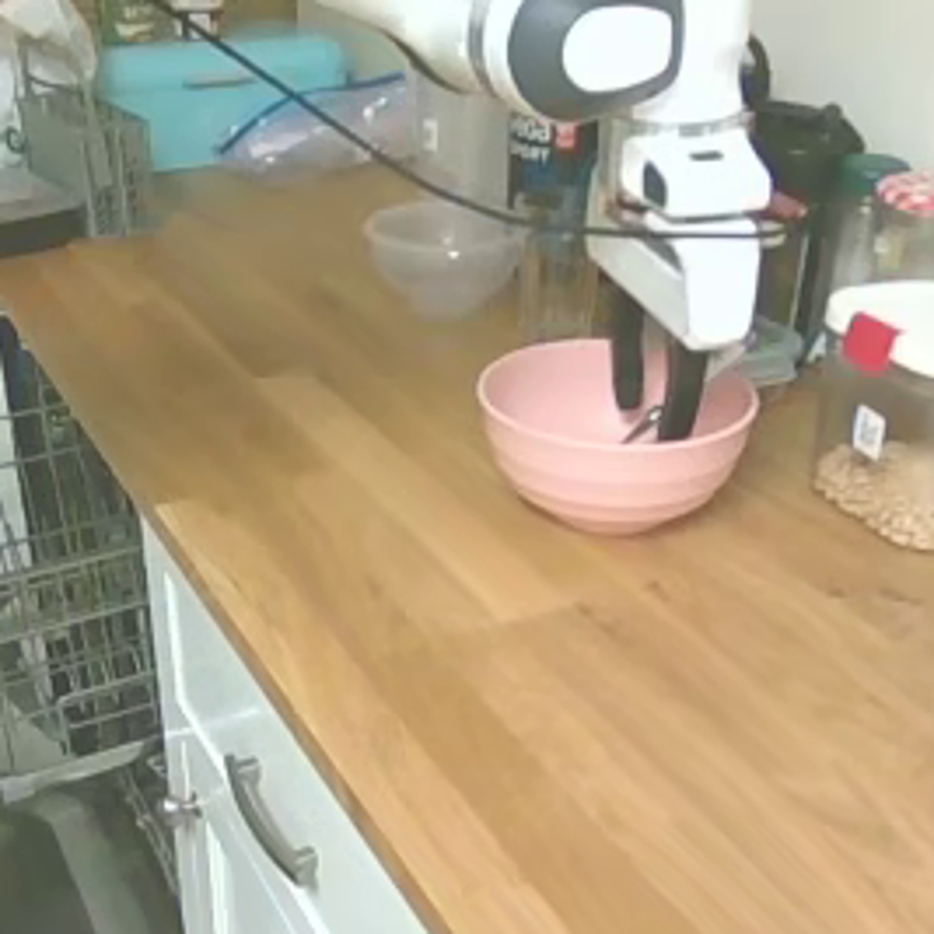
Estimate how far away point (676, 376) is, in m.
0.866
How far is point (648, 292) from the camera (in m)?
0.868
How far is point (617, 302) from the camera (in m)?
0.948
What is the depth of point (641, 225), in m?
0.872
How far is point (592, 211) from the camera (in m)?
0.951
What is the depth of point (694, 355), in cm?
85.8
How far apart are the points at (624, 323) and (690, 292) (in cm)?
15.4
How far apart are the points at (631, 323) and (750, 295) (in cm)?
15.5
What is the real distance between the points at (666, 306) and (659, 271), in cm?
2.4
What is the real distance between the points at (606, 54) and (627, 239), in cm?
17.1
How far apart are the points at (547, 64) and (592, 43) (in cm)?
2.7
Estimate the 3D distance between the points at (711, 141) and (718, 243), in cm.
6.9
